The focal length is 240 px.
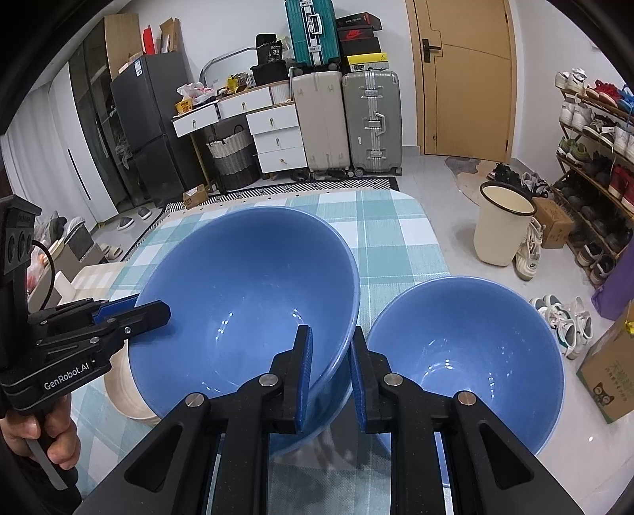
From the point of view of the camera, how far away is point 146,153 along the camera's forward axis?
4.782ft

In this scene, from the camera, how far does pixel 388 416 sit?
0.064 meters

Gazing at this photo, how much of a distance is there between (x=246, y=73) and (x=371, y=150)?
3.457 ft

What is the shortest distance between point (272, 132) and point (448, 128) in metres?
1.445

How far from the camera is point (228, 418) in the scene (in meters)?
0.062

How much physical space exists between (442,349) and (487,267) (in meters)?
0.875

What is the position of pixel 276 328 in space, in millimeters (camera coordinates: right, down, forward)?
(-44, 46, 198)

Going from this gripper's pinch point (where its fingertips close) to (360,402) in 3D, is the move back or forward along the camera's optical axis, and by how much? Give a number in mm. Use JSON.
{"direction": "back", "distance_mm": 58}

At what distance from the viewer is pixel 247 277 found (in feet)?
0.698

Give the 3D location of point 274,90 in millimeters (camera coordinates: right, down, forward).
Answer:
(-351, -1178, 1207)

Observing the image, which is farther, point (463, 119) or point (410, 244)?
point (463, 119)

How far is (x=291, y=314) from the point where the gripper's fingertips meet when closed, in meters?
0.077

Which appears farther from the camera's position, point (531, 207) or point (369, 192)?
point (531, 207)

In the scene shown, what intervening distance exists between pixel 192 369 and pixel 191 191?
1.969 meters

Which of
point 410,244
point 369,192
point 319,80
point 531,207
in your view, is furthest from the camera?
point 319,80

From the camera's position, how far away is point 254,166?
1713 mm

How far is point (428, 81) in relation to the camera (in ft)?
4.425

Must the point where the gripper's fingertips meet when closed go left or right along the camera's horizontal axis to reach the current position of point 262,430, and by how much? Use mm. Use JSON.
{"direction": "left", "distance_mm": 20}

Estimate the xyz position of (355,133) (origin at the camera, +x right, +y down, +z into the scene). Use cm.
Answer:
(17.0, -89.3, 135.3)

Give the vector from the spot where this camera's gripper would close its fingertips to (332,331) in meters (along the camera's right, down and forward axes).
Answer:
(0.001, 0.001, 0.026)

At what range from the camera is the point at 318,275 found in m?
0.179

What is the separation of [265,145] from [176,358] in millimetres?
1664

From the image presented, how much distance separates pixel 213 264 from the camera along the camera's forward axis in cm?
20.2

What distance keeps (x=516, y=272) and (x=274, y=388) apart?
43.29 inches

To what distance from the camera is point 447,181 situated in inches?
56.30

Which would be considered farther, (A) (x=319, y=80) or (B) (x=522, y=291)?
(A) (x=319, y=80)

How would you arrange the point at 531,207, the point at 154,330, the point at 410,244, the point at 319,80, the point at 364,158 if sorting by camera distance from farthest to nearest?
1. the point at 364,158
2. the point at 319,80
3. the point at 531,207
4. the point at 410,244
5. the point at 154,330
